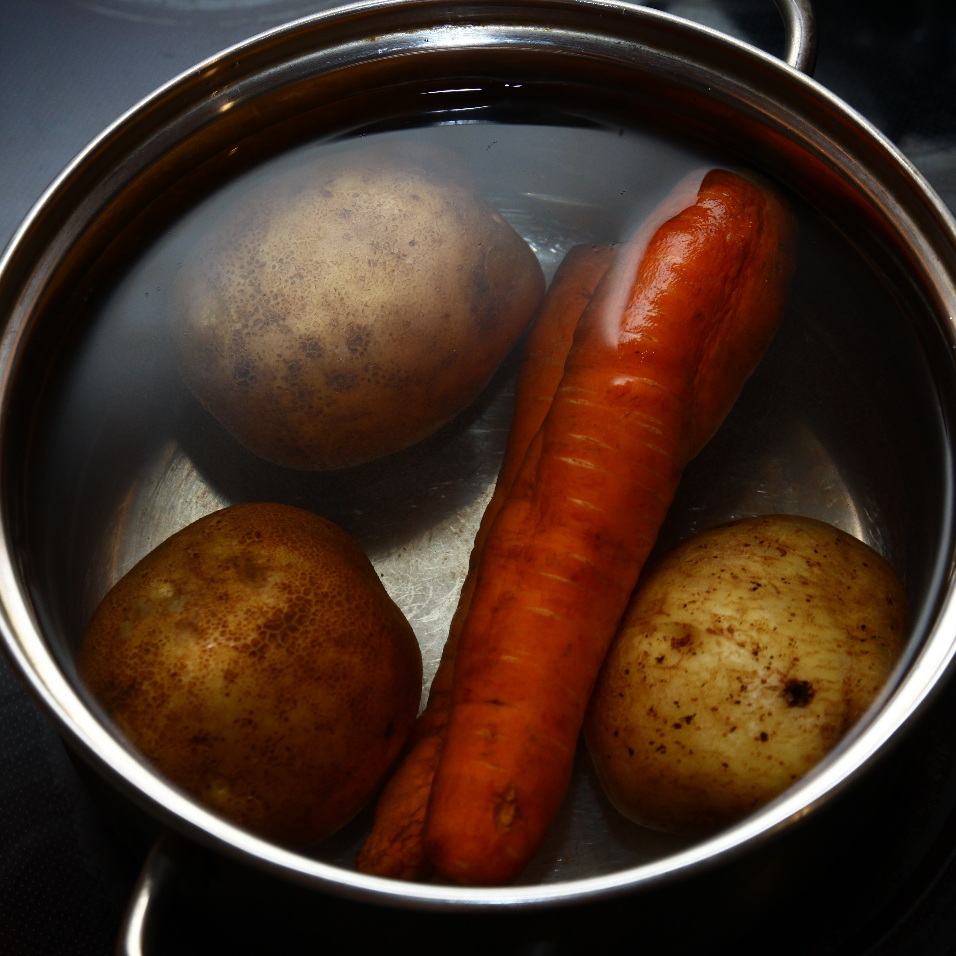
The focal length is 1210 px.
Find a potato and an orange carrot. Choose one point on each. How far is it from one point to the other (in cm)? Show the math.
Potato: at (353, 306), depth ≈ 27.6 cm
Orange carrot: at (600, 513), depth ≈ 27.3 cm
Gap in the image plane ≈ 7.3 cm
Depth gap = 27.6 - 27.3 = 0.3 cm
Straight-line distance = √(gap in the image plane² + depth gap²) = √(7.3² + 0.3²) = 7.3 cm
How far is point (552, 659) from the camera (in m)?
0.263
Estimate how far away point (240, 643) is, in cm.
24.2
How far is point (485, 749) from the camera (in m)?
0.258
